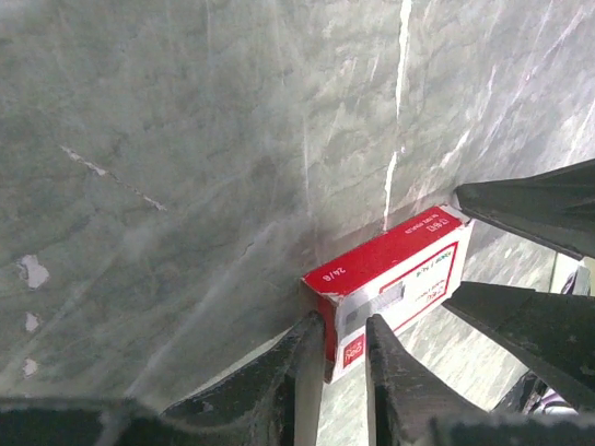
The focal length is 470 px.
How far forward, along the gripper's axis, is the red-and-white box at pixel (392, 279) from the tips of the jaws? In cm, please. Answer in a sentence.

Along the tool axis, the red-and-white box sits beyond the tool tip by 1.4 centimetres.

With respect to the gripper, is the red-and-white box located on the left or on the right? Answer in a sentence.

With respect to the fingers, the red-and-white box is located on the right.

